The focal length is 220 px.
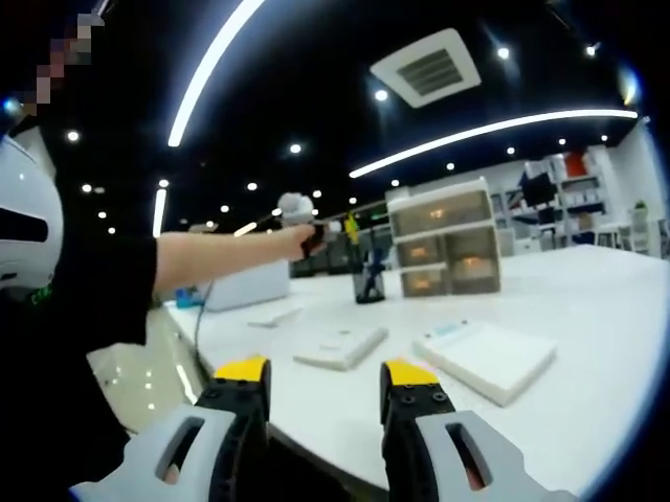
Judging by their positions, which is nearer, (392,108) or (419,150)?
(392,108)

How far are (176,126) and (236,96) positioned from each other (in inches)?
29.92

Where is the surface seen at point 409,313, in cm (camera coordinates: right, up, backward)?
(15.0, -10.1, -38.0)

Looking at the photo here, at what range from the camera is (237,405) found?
6.2 centimetres

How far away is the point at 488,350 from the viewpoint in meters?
0.150

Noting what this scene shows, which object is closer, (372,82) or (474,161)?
(372,82)

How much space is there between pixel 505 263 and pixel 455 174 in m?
5.010

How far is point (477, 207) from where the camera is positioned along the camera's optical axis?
34.2cm

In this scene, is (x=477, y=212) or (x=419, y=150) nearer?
(x=477, y=212)

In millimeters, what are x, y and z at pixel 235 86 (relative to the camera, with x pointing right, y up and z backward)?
(-1013, 1876, -1712)

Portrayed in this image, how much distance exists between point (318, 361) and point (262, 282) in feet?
2.069

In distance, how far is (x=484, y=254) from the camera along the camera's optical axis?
13.59 inches

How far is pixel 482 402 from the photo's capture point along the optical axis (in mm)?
106

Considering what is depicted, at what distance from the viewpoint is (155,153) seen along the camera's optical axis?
2.293 metres

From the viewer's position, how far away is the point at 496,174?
3.714 m

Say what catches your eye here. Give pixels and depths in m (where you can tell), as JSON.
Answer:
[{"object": "white box-like book", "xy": [487, 359], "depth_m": 0.138}, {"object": "black sleeve", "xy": [73, 314]}, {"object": "white desk", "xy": [586, 303]}]

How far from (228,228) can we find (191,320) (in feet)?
17.678

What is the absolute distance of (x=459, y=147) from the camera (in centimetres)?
349.3
